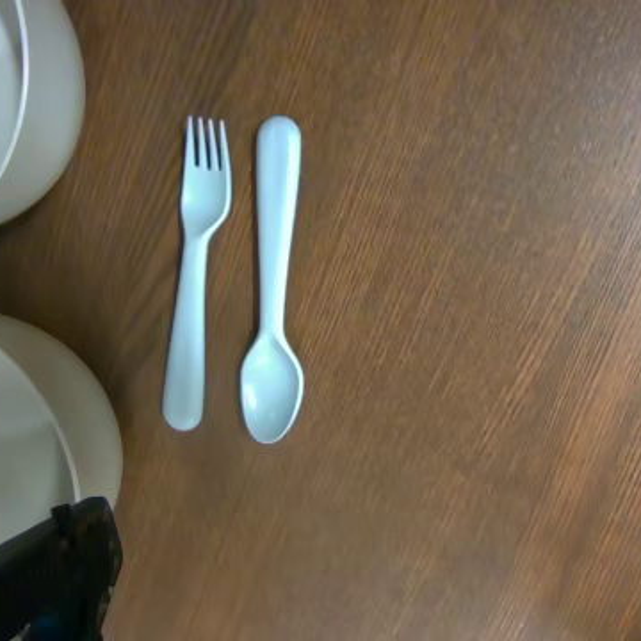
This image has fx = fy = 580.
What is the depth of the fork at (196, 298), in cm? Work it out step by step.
Real size ~ 16.2 cm
Opposite edges: (185, 430), (212, 120)
Size in the image = sqrt((212 - 185)**2 + (430 - 120)**2) = 311 px
Distance from the camera = focal length * real size / size in the image = 580 * 16.2 / 311 = 30.2 cm
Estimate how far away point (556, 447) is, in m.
0.290
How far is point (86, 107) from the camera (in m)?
0.295
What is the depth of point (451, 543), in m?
0.306
